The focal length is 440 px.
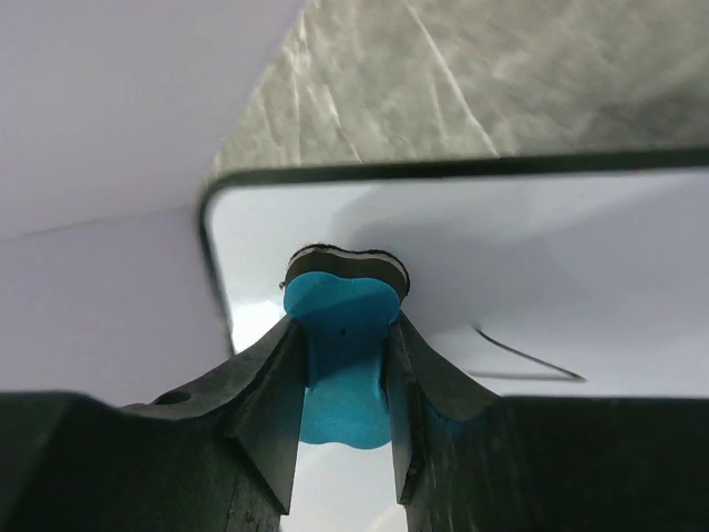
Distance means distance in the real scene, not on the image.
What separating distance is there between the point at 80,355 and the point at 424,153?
23.00 inches

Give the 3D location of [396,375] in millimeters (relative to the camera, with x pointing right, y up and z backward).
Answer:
(7, -23, -90)

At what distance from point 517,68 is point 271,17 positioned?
0.208 metres

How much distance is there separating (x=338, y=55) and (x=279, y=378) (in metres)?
0.263

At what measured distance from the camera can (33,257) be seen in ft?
1.958

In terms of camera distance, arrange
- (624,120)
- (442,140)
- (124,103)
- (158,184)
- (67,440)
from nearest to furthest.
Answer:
(67,440)
(624,120)
(442,140)
(124,103)
(158,184)

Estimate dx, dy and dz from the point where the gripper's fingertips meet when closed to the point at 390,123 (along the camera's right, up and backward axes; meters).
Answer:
(0.022, 0.107, -0.124)

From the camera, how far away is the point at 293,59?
33.6 cm

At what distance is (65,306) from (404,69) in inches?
23.29

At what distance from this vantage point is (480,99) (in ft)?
0.714

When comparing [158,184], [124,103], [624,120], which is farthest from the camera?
[158,184]

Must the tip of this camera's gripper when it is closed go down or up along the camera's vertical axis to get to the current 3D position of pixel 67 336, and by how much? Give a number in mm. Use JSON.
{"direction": "down", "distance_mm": 82}

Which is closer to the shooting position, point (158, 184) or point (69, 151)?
point (69, 151)

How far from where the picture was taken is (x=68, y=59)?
0.289 m

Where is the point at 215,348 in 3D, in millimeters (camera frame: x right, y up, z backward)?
(-237, -135, -693)

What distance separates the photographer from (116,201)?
59.0 cm

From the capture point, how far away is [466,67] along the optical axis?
0.218 metres

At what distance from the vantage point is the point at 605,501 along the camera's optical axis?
29 mm

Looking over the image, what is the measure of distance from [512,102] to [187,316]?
61.1 centimetres

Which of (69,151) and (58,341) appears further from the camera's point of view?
(58,341)

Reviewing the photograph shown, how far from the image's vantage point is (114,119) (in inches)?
15.10

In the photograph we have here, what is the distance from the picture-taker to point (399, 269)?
132 mm

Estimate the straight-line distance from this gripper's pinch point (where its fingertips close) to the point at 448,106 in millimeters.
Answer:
144

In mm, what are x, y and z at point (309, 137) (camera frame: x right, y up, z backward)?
(-44, 102, -351)

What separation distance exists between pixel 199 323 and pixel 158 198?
0.658 feet

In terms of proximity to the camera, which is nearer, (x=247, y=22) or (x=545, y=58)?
(x=545, y=58)

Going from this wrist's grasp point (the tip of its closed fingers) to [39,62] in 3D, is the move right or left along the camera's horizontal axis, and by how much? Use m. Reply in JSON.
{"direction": "left", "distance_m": 0.207}
